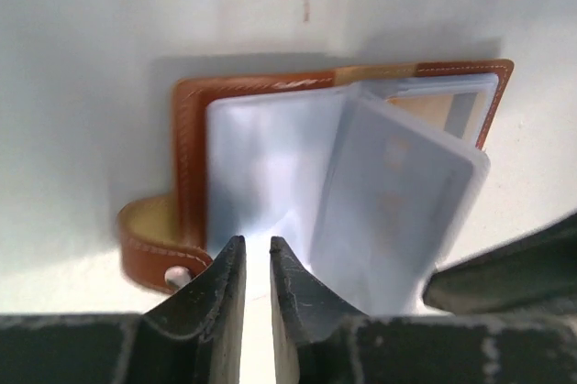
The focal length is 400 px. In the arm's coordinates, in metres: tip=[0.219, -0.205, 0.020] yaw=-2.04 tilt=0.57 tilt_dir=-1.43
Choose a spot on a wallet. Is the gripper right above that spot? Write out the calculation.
Wallet: at (165, 222)
Where the gripper would land: (248, 235)
Offset right in the image: about -0.030 m
Offset up in the image: about 0.015 m
Image right, in the arm's axes = (cos(yaw), sin(yaw)) = (cos(-2.04), sin(-2.04)) = (-0.452, -0.892)
Image up, in the arm's axes = (-sin(yaw), cos(yaw)) = (0.892, -0.452)
Move = offset right * image right + offset up * image up = -0.030 * (-0.452, -0.892) + 0.015 * (0.892, -0.452) = (0.027, 0.020) m
New position = tip + move = (0.219, -0.205) + (0.027, 0.020) = (0.246, -0.185) m
Distance to move = sqrt(0.027^2 + 0.020^2) = 0.034 m
Lined up (within 0.02 m)? 0.034 >= 0.02, so no
